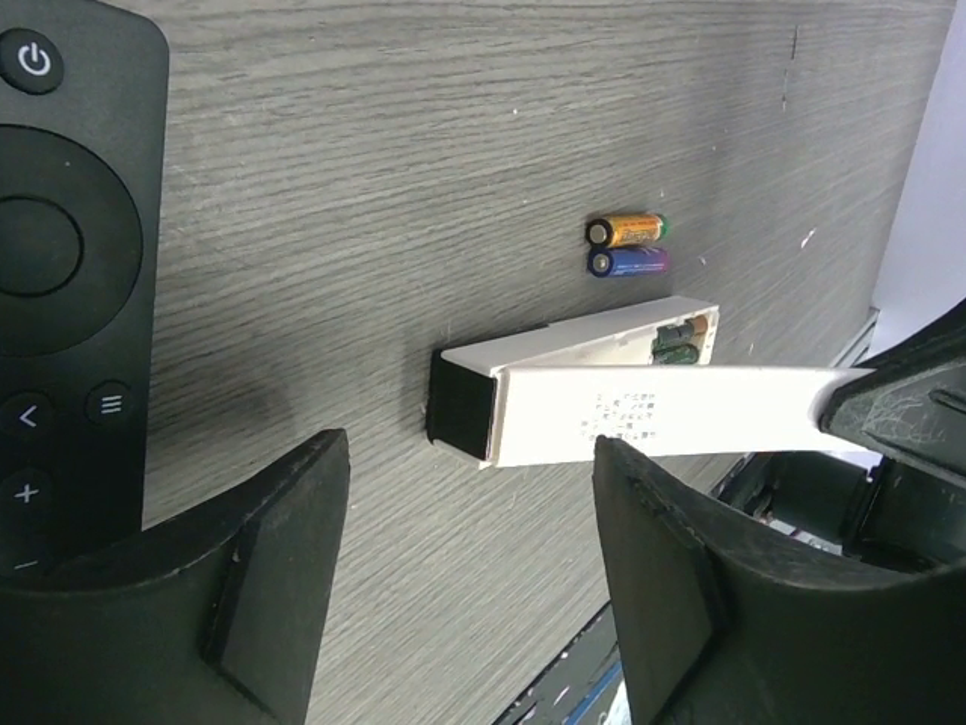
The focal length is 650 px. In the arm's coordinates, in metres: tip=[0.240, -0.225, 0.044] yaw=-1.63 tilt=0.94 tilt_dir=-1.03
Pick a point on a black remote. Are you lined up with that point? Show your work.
Black remote: pixel (6, 91)
Going straight down, the gripper lands at: (371, 402)
Error right in the picture ≈ -0.069 m
Error up in the picture ≈ 0.075 m
Picture right, in the arm's axes = (cos(yaw), sin(yaw)) = (cos(-1.63), sin(-1.63)) = (-0.059, -0.998)
Picture up, in the arm's axes = (-sin(yaw), cos(yaw)) = (0.998, -0.059)
Move = error right * picture right + error up * picture up = -0.069 * (-0.059, -0.998) + 0.075 * (0.998, -0.059) = (0.079, 0.064) m
New position = tip + move = (0.240, -0.225) + (0.079, 0.064) = (0.319, -0.161) m
Distance to move = sqrt(0.079^2 + 0.064^2) = 0.102 m
Lined up (within 0.02 m)? 0.102 >= 0.02, so no
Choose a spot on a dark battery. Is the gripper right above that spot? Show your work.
Dark battery: pixel (646, 260)
Going straight down, the gripper lands at: (371, 402)
Error right in the picture ≈ 0.122 m
Error up in the picture ≈ 0.016 m
Picture right, in the arm's axes = (cos(yaw), sin(yaw)) = (cos(-1.63), sin(-1.63)) = (-0.059, -0.998)
Picture up, in the arm's axes = (-sin(yaw), cos(yaw)) = (0.998, -0.059)
Move = error right * picture right + error up * picture up = 0.122 * (-0.059, -0.998) + 0.016 * (0.998, -0.059) = (0.009, -0.123) m
New position = tip + move = (0.240, -0.225) + (0.009, -0.123) = (0.249, -0.348) m
Distance to move = sqrt(0.009^2 + (-0.123)^2) = 0.123 m
Lined up (within 0.02 m)? 0.123 >= 0.02, so no
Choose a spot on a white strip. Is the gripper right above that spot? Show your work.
White strip: pixel (717, 408)
Going straight down, the gripper lands at: (371, 402)
Error right in the picture ≈ 0.087 m
Error up in the picture ≈ -0.015 m
Picture right, in the arm's axes = (cos(yaw), sin(yaw)) = (cos(-1.63), sin(-1.63)) = (-0.059, -0.998)
Picture up, in the arm's axes = (-sin(yaw), cos(yaw)) = (0.998, -0.059)
Move = error right * picture right + error up * picture up = 0.087 * (-0.059, -0.998) + (-0.015) * (0.998, -0.059) = (-0.020, -0.086) m
New position = tip + move = (0.240, -0.225) + (-0.020, -0.086) = (0.220, -0.311) m
Distance to move = sqrt((-0.020)^2 + (-0.086)^2) = 0.088 m
Lined up (within 0.02 m)? 0.088 >= 0.02, so no
